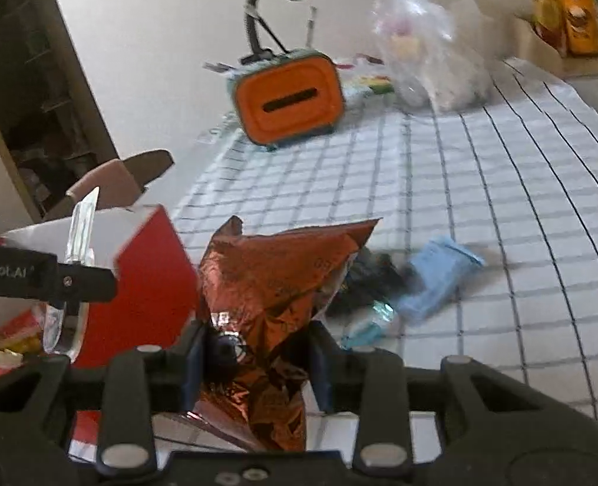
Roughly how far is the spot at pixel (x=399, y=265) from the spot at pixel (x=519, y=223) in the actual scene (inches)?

approx. 5.5 in

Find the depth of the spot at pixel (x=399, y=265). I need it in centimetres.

approx. 40.5 cm

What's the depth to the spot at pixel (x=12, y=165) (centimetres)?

approx. 193.9 cm

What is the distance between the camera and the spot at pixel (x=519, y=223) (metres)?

approx. 0.411 m

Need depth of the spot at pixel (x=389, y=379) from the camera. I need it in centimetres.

approx. 8.4 cm

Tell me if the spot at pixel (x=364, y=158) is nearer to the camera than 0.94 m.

yes

